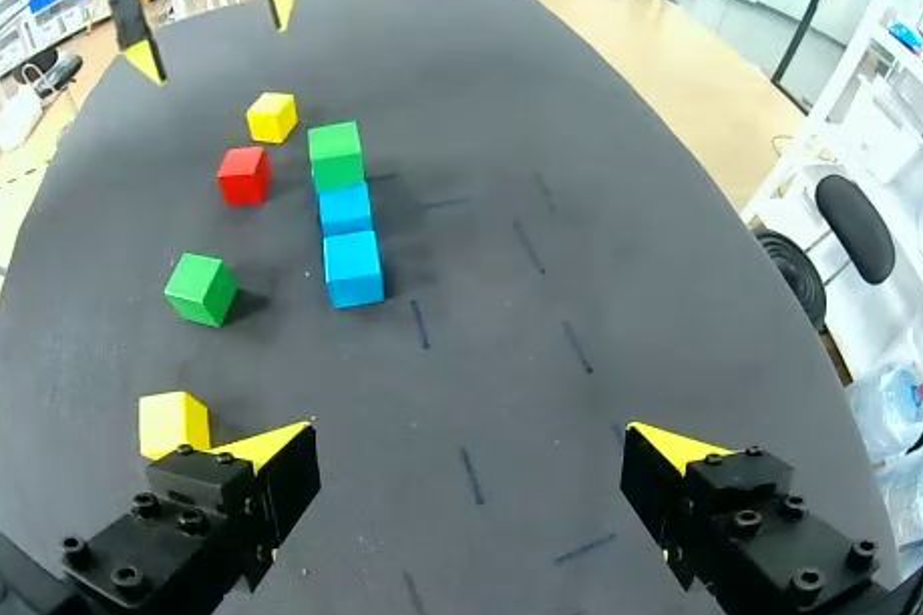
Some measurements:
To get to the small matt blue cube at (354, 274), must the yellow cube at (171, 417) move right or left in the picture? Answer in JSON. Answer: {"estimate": "right"}
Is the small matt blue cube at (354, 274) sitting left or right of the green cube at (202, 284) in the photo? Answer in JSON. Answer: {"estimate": "right"}
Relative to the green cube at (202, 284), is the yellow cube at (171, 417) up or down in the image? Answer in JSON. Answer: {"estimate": "down"}
